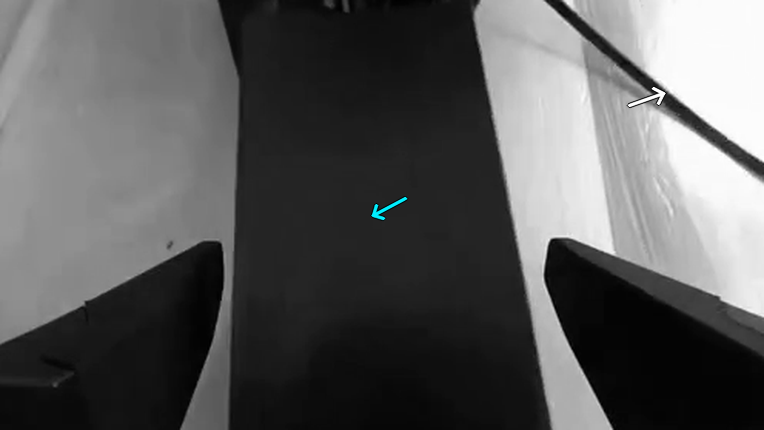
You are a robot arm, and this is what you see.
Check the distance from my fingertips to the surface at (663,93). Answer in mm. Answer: 131
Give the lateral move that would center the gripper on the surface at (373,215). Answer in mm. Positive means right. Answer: -8
